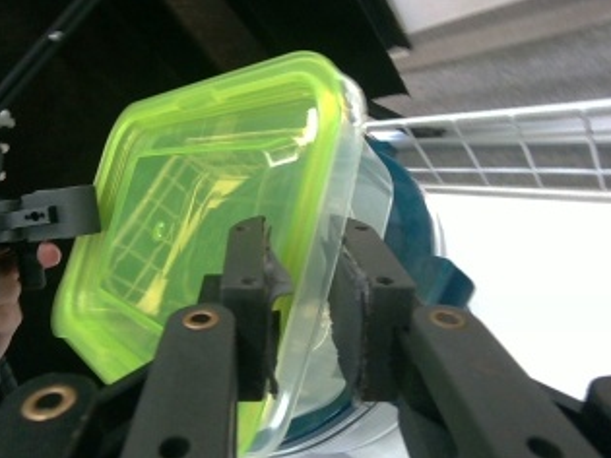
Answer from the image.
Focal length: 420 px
For point <117, 237> versus point <202, 26>, the deeper object is point <202, 26>.
Checking point <565, 356> against point <63, 61>, the farther from the camera turns out to be point <63, 61>.
The depth gap between point <410, 387> and the farther point <70, 94> is 99.5 cm.
Point <485, 262> lies at roughly 21.3 cm from the camera.
